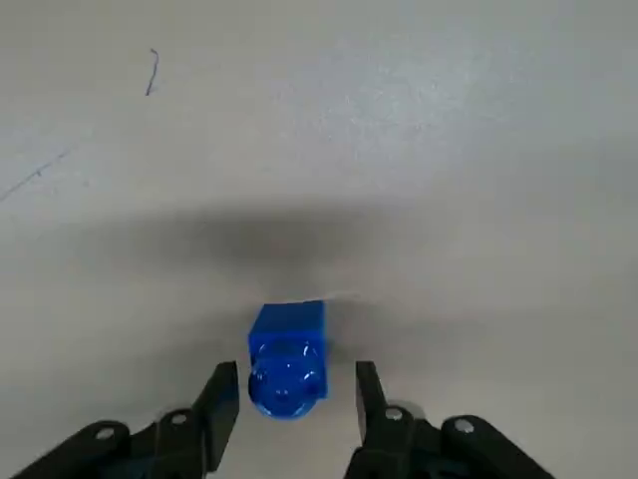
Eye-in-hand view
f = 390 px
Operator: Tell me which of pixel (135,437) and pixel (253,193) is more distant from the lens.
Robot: Of pixel (135,437) and pixel (253,193), the more distant from the viewpoint is pixel (253,193).
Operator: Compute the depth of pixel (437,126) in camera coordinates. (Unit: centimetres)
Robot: Pixel (437,126) appears at a camera distance of 17.3 cm.
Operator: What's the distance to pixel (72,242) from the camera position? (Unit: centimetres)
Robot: Pixel (72,242) sits 18.6 cm from the camera.
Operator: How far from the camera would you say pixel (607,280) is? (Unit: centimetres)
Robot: Pixel (607,280) lies at roughly 18.2 cm from the camera.
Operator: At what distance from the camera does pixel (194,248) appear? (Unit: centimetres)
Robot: The picture puts pixel (194,248) at a depth of 18.5 cm.
